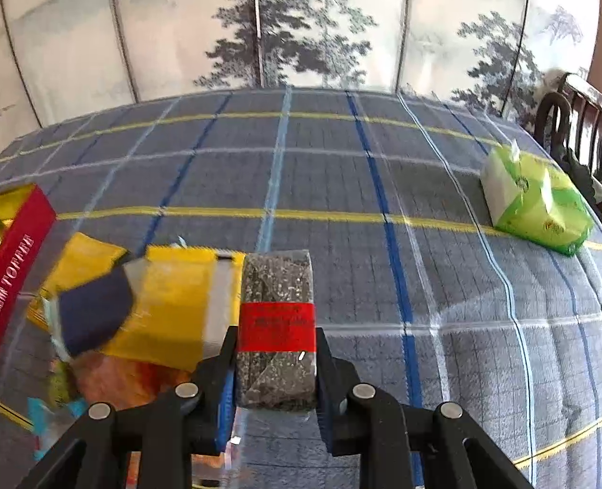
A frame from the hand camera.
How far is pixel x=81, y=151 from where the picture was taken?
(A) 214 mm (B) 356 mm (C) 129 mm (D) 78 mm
B
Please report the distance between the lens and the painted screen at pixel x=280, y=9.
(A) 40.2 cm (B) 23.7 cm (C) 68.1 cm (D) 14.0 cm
C
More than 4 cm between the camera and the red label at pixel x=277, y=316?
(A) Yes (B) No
A
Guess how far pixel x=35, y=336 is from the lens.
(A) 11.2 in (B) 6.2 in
B
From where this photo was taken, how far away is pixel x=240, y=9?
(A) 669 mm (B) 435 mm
A
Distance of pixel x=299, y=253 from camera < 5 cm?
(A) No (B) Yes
A
